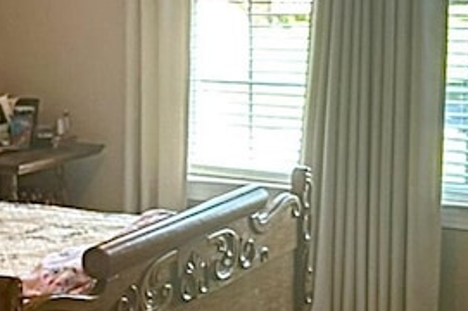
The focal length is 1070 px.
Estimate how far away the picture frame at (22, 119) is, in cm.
469.1
